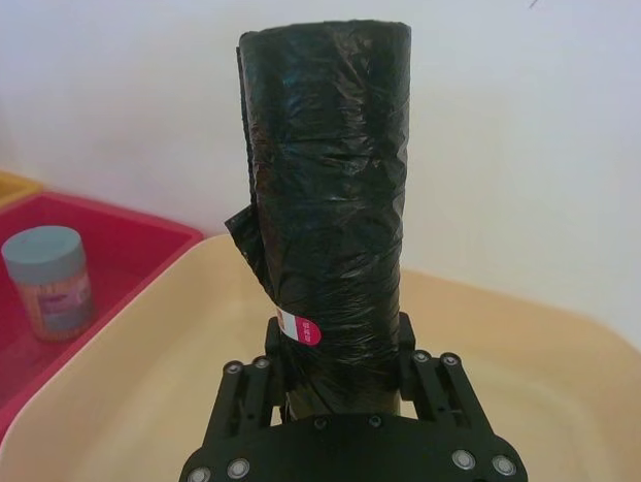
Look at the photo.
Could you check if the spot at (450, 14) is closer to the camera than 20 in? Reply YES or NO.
YES.

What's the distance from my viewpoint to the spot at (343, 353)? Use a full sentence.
Seen from the camera, the spot at (343, 353) lies at a depth of 5 in.

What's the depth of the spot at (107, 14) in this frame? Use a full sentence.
Judging by eye, the spot at (107, 14) is 12 in from the camera.

